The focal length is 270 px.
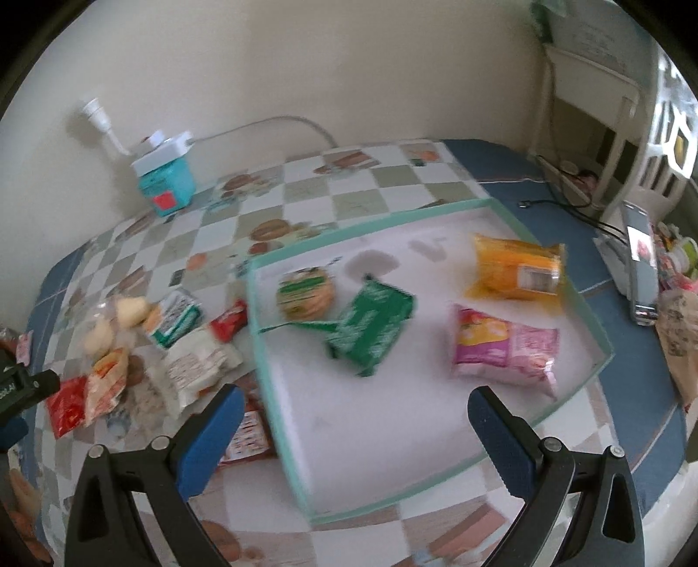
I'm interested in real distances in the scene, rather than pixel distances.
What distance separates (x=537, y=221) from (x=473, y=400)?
0.34 m

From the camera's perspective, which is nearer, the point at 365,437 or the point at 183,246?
the point at 365,437

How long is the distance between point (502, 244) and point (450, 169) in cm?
22.5

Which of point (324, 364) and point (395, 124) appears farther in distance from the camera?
point (395, 124)

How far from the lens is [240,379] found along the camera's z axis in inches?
8.45

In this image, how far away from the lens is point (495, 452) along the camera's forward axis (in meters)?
0.07

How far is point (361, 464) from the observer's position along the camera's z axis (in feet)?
0.56

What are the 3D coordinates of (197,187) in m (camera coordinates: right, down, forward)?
(-0.300, -0.231, 0.416)

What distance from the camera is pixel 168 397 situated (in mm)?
182

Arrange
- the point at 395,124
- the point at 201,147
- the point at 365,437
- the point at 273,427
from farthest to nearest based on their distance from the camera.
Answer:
the point at 395,124 > the point at 201,147 > the point at 365,437 > the point at 273,427

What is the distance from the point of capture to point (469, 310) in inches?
7.87

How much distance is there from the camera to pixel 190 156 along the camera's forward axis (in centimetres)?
36.7

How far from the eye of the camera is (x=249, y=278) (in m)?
0.23

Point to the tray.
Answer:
[603, 349]

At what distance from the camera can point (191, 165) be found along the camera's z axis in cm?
38.1

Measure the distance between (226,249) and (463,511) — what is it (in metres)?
0.37

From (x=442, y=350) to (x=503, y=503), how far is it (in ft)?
0.47

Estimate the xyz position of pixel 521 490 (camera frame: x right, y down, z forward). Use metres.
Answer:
(0.050, 0.055, 0.054)
